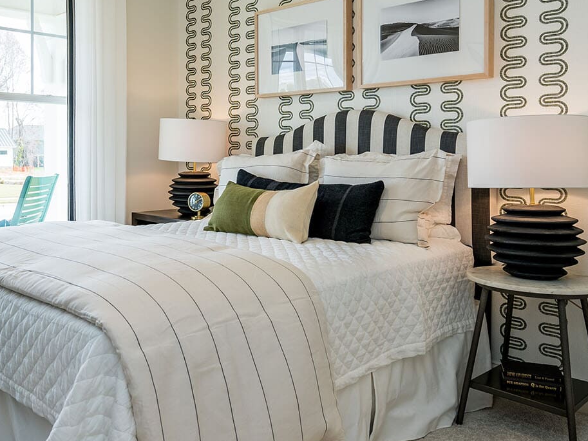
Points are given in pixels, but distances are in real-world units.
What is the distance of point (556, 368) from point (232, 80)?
253cm

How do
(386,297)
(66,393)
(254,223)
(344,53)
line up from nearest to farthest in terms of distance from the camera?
(66,393)
(386,297)
(254,223)
(344,53)

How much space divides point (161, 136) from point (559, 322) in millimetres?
2523

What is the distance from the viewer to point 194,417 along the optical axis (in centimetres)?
146

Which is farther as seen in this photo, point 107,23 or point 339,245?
point 107,23

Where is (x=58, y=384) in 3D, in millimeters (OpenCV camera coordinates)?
(-628, 433, 1549)

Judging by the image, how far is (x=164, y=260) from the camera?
1.81 meters

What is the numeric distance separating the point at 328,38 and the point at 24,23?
1.95 m

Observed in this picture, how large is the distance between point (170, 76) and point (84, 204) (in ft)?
4.09

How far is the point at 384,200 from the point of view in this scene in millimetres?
2769

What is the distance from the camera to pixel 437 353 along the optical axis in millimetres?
2587

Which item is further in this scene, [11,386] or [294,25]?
[294,25]

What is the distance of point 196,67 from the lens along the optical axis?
167 inches

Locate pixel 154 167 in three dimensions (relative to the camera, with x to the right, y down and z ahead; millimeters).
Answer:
(-1054, -398, 4331)

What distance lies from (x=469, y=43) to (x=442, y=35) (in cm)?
15

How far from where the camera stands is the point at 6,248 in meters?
2.08

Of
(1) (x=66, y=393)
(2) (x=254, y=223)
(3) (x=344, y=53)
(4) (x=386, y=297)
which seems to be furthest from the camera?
(3) (x=344, y=53)

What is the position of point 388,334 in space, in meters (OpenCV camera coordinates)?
(0.33, 0.40, 2.25)

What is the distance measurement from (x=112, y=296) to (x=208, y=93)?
2.89 metres

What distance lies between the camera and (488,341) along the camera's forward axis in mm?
2927

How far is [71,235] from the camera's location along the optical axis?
2.29 metres

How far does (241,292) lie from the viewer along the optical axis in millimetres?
1692

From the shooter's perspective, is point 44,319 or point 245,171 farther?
point 245,171
